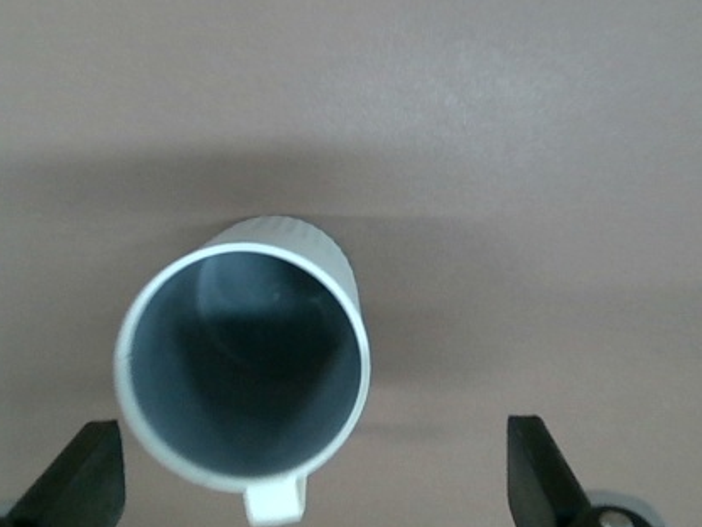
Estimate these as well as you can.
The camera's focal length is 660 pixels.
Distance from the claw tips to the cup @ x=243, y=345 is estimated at 0.155 meters.
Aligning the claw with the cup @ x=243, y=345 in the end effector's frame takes 0.043 meters to the left and 0.030 meters down.
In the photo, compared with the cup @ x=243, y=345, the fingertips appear lower.
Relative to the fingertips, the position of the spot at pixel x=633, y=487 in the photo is lower.
